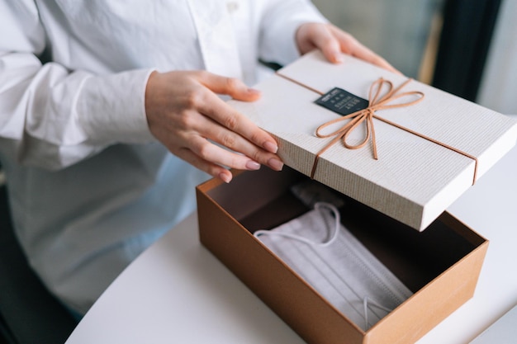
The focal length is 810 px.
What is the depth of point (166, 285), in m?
0.87
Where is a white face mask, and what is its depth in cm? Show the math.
Position in the image: (337, 266)
Endpoints: (286, 223), (393, 308)
Size in pixels = √((393 - 286)² + (308 - 223)²) = 137 px
True size ≈ 14.9 cm
Depth = focal length · true size / size in pixels = 810 · 14.9 / 137 = 88.1 cm
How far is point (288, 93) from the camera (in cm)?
89.5
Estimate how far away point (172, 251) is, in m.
0.91
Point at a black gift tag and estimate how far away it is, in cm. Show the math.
Position in the image: (342, 101)
Endpoints: (316, 99), (367, 105)
Size in pixels = √((367 - 316)² + (105 - 99)²) = 51 px
True size ≈ 5.5 cm
Depth = focal length · true size / size in pixels = 810 · 5.5 / 51 = 87.4 cm
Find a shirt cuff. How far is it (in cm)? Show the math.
Position in the image: (115, 108)
Endpoints: (103, 144), (126, 72)
Size in pixels = √((126 - 103)² + (144 - 72)²) = 76 px
True size ≈ 9.0 cm
Depth = focal length · true size / size in pixels = 810 · 9.0 / 76 = 95.9 cm
